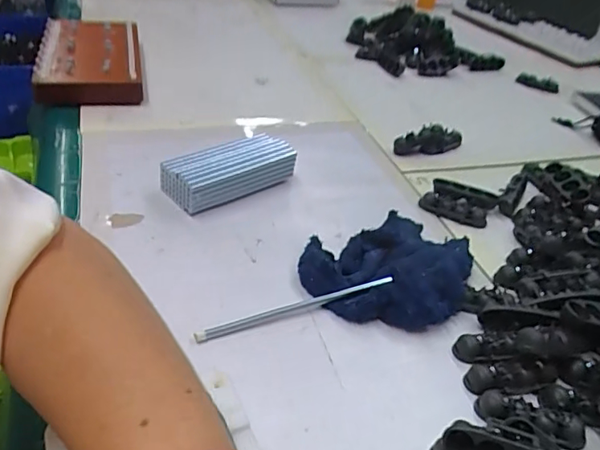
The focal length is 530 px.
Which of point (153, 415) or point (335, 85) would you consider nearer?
point (153, 415)

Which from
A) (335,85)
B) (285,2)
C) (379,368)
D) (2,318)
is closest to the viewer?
(2,318)

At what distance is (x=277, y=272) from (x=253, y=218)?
2.84 inches

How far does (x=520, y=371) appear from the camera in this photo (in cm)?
34.8

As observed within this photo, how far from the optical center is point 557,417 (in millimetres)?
321

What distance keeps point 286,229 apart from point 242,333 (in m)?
0.13

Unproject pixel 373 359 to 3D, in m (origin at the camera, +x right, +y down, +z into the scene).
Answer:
(0.050, 0.091, 0.359)

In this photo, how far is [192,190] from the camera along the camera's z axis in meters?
0.46

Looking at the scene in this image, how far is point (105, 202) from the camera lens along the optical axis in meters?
0.47

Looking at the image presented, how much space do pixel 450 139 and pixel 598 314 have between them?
0.31m

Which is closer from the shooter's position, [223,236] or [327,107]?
[223,236]

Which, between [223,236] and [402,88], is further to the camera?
[402,88]

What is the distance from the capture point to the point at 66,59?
25.11 inches

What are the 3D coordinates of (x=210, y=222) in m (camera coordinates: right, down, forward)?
(-0.079, -0.002, 0.464)

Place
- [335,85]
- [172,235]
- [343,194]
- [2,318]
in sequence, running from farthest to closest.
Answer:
1. [335,85]
2. [343,194]
3. [172,235]
4. [2,318]

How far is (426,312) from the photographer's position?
382 millimetres

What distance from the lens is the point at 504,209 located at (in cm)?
51.8

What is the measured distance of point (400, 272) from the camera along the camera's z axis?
1.369 ft

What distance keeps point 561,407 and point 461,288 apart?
0.361ft

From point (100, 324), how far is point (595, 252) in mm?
404

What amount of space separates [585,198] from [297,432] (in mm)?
376

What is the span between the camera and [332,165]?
577 millimetres

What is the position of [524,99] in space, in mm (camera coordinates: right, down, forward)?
(335, -187, 788)
